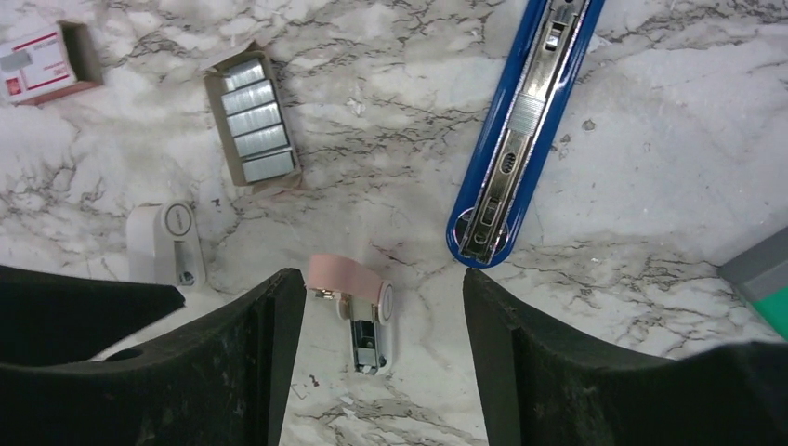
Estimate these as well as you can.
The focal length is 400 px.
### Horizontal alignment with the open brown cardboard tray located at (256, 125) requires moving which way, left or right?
left

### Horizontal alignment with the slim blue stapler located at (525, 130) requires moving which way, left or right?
right

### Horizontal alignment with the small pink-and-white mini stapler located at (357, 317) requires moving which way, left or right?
left

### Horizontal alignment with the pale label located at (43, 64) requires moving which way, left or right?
left

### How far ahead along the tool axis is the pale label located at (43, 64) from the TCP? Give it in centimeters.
16.1 cm

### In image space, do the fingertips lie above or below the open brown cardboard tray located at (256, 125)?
below

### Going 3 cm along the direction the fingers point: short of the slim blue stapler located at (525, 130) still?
yes

